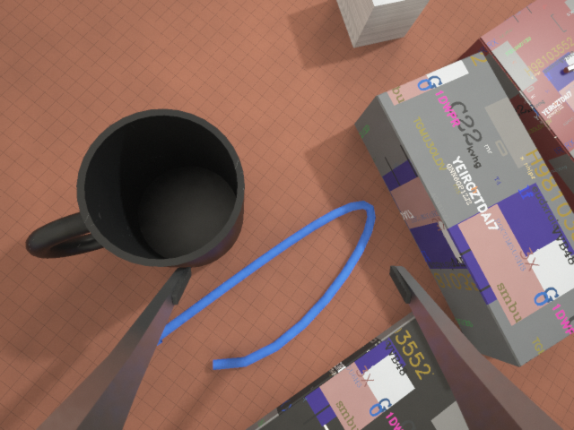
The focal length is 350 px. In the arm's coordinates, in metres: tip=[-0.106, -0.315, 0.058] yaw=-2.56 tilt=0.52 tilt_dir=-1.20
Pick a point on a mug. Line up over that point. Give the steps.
Mug: pixel (152, 194)
Going straight down, the gripper lands at: (275, 270)
Error right in the picture ≈ -0.077 m
Error up in the picture ≈ 0.047 m
Picture right, in the arm's axes = (cos(yaw), sin(yaw)) = (cos(-2.56), sin(-2.56)) = (-0.836, -0.549)
Picture up, in the arm's axes = (-sin(yaw), cos(yaw)) = (0.549, -0.836)
Move = error right × picture right + error up × picture up = -0.077 × (-0.836, -0.549) + 0.047 × (0.549, -0.836) = (0.090, 0.003) m
Target = tip + move = (-0.106, -0.315) + (0.090, 0.003) = (-0.016, -0.312) m
Length of the move = √(0.090² + 0.003²) = 0.090 m
Lined up already (within 0.02 m)? 0.090 ≥ 0.02, so no
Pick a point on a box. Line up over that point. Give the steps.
Box: pixel (478, 206)
Going straight down, the gripper lands at: (275, 270)
Error right in the picture ≈ 0.115 m
Error up in the picture ≈ 0.035 m
Picture right, in the arm's axes = (cos(yaw), sin(yaw)) = (cos(-2.56), sin(-2.56)) = (-0.836, -0.549)
Picture up, in the arm's axes = (-sin(yaw), cos(yaw)) = (0.549, -0.836)
Move = error right × picture right + error up × picture up = 0.115 × (-0.836, -0.549) + 0.035 × (0.549, -0.836) = (-0.077, -0.092) m
Target = tip + move = (-0.106, -0.315) + (-0.077, -0.092) = (-0.183, -0.407) m
Length of the move = √((-0.077)² + (-0.092)²) = 0.120 m
Lined up already (within 0.02 m)? 0.120 ≥ 0.02, so no
